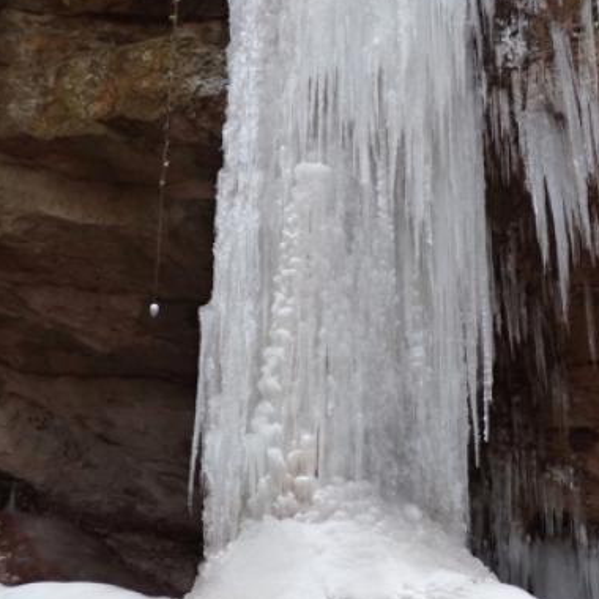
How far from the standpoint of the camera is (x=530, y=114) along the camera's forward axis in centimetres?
761

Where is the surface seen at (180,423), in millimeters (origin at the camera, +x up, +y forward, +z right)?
(-1163, 10016, -1118)

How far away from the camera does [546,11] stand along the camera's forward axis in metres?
7.50

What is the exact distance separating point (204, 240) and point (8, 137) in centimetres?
167

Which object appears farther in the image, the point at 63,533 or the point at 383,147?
the point at 63,533

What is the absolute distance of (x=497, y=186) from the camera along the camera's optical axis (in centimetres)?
792

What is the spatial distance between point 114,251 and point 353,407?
3.54 meters

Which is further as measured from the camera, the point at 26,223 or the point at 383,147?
the point at 26,223

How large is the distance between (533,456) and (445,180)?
3.33 meters

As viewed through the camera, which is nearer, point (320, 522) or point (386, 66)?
point (320, 522)

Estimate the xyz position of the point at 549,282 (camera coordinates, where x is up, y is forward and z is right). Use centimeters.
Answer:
(13, 841, 196)

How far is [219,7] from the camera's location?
7852 millimetres

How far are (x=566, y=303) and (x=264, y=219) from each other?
9.93ft

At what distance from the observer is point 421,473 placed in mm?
5880

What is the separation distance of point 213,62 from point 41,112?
4.44ft

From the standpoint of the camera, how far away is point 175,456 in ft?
32.9

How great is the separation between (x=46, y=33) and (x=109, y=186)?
1.23 m

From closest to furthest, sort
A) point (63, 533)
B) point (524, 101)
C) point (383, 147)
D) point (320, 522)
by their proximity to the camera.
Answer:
point (320, 522)
point (383, 147)
point (524, 101)
point (63, 533)

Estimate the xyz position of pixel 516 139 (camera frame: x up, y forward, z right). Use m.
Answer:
(1.14, 7.66, 1.54)

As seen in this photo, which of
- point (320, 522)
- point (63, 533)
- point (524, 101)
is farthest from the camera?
point (63, 533)

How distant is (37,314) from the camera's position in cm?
911

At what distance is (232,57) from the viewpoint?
7.04 metres

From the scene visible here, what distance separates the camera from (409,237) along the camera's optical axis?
21.0ft
